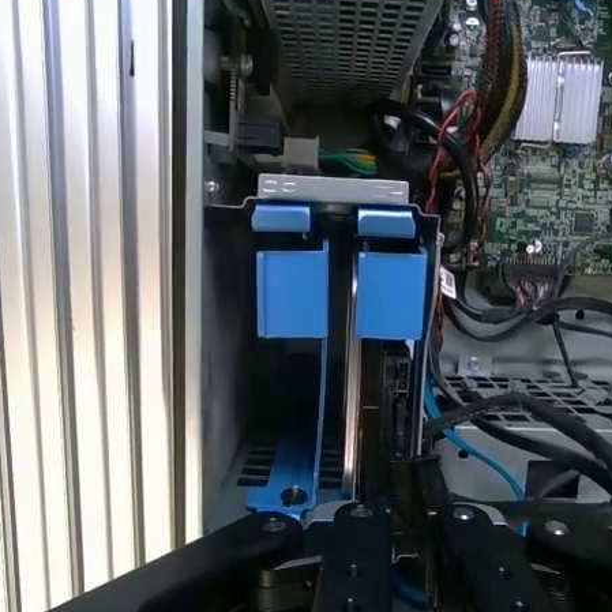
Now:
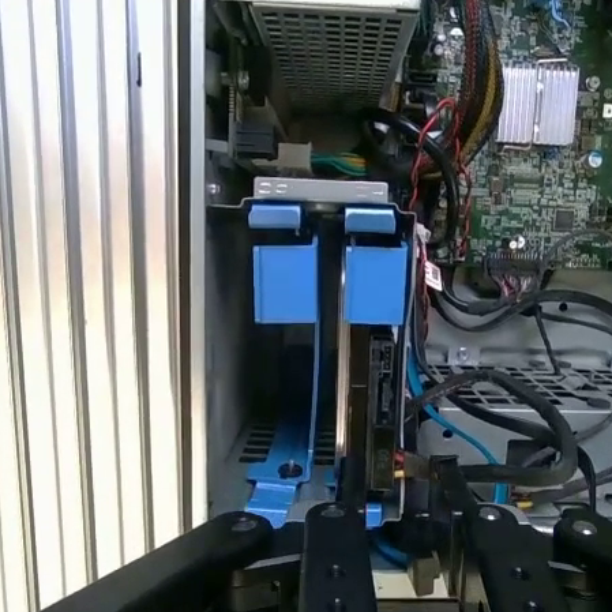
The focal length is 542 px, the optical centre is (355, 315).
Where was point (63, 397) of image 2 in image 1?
[49, 407]
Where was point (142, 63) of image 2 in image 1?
[135, 51]
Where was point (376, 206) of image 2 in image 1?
[394, 208]
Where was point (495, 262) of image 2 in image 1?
[510, 267]
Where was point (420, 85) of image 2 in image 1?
[434, 77]
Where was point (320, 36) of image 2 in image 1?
[333, 16]
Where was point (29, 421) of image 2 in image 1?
[12, 433]
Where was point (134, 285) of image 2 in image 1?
[125, 289]
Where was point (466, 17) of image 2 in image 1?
[489, 2]
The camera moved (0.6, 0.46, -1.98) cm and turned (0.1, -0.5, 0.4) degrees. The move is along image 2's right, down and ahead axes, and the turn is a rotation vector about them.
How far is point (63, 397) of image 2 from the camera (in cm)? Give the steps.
In image 1: (49, 407)
Lens distortion: small
Corrected for the turn = (49, 407) rotated by (-0.1, 0.5, -0.4) degrees = (56, 410)
Shift in y = 410 - 397 = 13 px
Pixels from centre = 410 - 315 = 95 px
Depth = (focal length * move down - pixels from centre * move ahead) / shift = (542 * 0.46 - 95 * (-1.98)) / 13 = (249.32 - (-188.1)) / 13 = 437.42 / 13 = 33.6 cm
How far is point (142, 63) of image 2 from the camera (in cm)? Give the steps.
In image 1: (135, 51)
Lens distortion: small
Corrected for the turn = (135, 51) rotated by (-0.1, 0.5, -0.4) degrees = (139, 55)
Shift in y = 55 - 63 = -8 px, too small to triangulate
Depth by eye: about 31.9 cm
